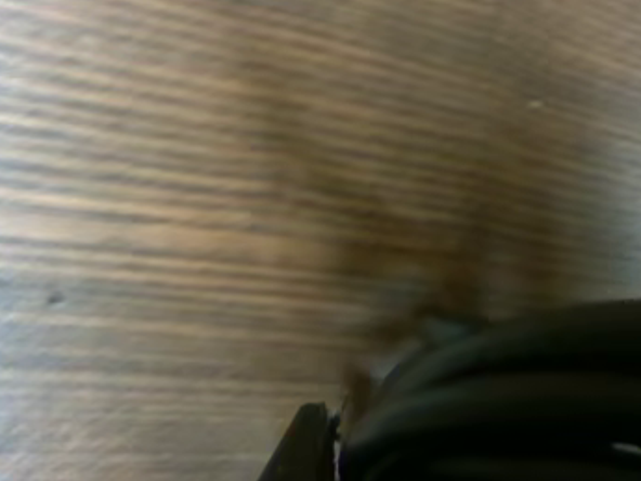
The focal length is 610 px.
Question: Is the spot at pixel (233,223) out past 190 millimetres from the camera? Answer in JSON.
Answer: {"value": false}

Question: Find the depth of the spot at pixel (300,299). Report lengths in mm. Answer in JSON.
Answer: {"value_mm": 118}

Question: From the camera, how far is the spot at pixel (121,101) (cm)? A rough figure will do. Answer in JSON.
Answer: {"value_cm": 10}

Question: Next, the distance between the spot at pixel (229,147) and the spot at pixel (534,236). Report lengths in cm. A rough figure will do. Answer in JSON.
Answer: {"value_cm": 7}

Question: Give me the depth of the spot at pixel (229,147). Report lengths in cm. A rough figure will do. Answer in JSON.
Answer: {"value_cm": 11}

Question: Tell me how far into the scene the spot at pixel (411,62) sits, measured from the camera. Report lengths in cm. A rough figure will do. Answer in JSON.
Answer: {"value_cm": 11}

